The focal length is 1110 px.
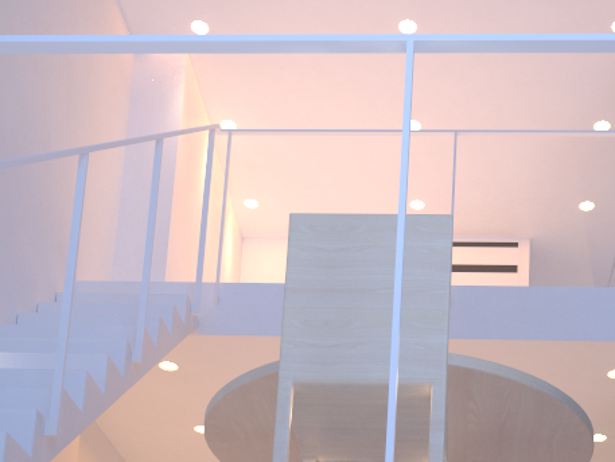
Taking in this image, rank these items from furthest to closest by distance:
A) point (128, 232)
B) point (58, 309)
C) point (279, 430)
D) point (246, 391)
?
1. point (128, 232)
2. point (58, 309)
3. point (246, 391)
4. point (279, 430)

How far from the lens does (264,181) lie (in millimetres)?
4764

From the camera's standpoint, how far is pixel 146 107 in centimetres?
411

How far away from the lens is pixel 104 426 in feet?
12.9

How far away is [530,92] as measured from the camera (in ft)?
13.8

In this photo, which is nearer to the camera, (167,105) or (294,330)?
(294,330)

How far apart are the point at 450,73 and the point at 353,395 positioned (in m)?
2.98

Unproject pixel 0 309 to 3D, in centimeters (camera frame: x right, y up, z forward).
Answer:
(-75, -19, 290)

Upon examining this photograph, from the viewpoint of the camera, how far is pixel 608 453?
12.4 feet

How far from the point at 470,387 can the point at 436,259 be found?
0.27 metres

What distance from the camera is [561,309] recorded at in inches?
127

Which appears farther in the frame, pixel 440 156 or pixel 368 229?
pixel 440 156

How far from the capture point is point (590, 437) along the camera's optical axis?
166 centimetres

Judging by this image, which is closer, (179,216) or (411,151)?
(179,216)

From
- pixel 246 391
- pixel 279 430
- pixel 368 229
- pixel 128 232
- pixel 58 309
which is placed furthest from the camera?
pixel 128 232

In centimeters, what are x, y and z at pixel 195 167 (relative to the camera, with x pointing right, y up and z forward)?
(-38, 19, 425)

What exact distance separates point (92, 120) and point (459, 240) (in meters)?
1.79

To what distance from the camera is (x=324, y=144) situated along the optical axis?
4.55m

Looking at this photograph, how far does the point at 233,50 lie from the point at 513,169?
132 inches

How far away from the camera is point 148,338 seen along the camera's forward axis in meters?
2.83

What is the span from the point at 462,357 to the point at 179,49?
1.65ft

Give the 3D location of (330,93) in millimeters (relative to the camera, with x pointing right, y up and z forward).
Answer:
(85, 435, 4321)

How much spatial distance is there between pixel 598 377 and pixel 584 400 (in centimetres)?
16
